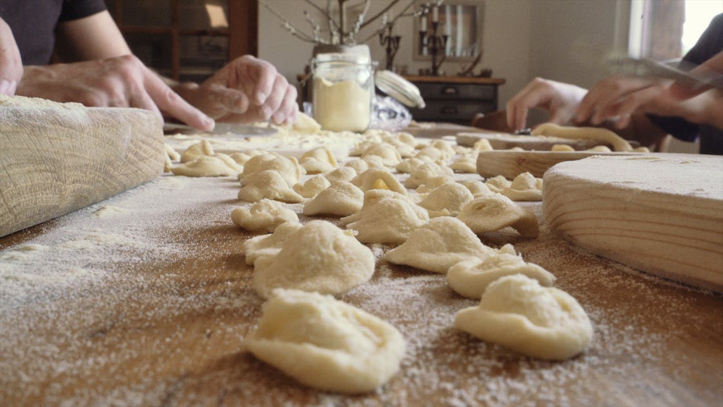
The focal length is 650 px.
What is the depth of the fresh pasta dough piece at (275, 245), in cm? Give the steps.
Edge pixels: (244, 255), (302, 225)
Physical span ≈ 2.6 cm
Span in the image = √((302 − 244)² + (255 − 225)²) = 65 px
Depth = focal length × physical span / span in the image = 650 × 2.6 / 65 = 26.0 cm
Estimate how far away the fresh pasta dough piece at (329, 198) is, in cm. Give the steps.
Edge pixels: (304, 203), (362, 206)
Physical span ≈ 2.9 cm
Span in the image = √((362 − 304)² + (206 − 203)²) = 58 px
Depth = focal length × physical span / span in the image = 650 × 2.9 / 58 = 32.5 cm
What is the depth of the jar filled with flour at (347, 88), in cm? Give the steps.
Edge pixels: (343, 53), (343, 131)
Physical span ≈ 10.1 cm
Span in the image = 131 − 53 = 78 px
Depth = focal length × physical span / span in the image = 650 × 10.1 / 78 = 84.2 cm
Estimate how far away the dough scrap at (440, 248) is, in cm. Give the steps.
Edge pixels: (384, 258), (496, 252)
Physical span ≈ 4.2 cm
Span in the image = √((496 − 384)² + (258 − 252)²) = 112 px
Depth = focal length × physical span / span in the image = 650 × 4.2 / 112 = 24.4 cm
